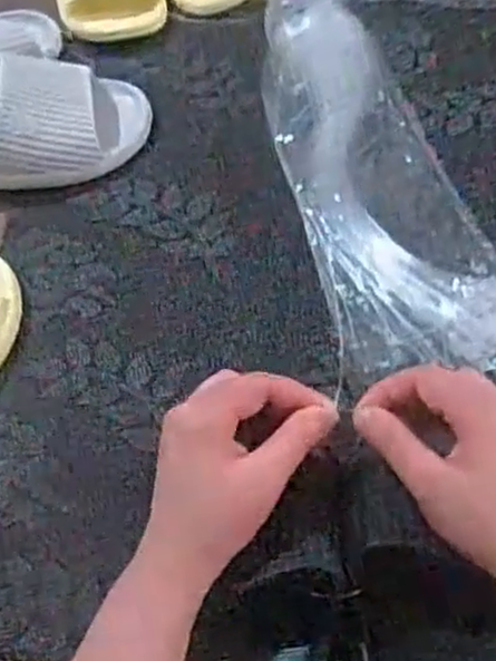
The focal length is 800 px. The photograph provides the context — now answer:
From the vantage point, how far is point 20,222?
65.9 cm

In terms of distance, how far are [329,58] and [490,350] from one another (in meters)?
0.321

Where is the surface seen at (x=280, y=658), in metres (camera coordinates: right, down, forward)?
(0.017, 0.177, 0.424)

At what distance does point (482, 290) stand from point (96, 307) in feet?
0.905

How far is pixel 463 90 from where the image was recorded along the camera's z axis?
0.722m

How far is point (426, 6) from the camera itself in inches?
30.80

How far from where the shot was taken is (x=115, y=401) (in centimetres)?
55.7

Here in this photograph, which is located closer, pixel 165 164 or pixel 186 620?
pixel 186 620

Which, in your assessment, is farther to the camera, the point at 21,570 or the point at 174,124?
the point at 174,124

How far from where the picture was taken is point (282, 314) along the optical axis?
0.580 metres

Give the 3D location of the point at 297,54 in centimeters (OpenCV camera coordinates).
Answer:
(4.1, -23.8, 72.0)

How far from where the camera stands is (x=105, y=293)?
60.8 centimetres

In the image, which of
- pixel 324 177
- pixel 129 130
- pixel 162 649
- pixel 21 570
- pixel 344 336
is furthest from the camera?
pixel 129 130

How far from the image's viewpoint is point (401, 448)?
1.369 feet

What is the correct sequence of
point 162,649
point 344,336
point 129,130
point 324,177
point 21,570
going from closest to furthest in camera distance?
point 162,649 < point 21,570 < point 344,336 < point 324,177 < point 129,130

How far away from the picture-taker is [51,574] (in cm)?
48.3

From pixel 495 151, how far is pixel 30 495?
1.479 ft

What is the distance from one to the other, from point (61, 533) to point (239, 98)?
408 millimetres

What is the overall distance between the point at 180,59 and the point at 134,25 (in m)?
0.065

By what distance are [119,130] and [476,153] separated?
293 mm

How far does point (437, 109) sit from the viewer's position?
0.702 metres

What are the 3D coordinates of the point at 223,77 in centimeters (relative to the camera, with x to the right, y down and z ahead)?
(-2.3, -22.4, 73.3)

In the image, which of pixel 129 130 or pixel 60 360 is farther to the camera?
pixel 129 130
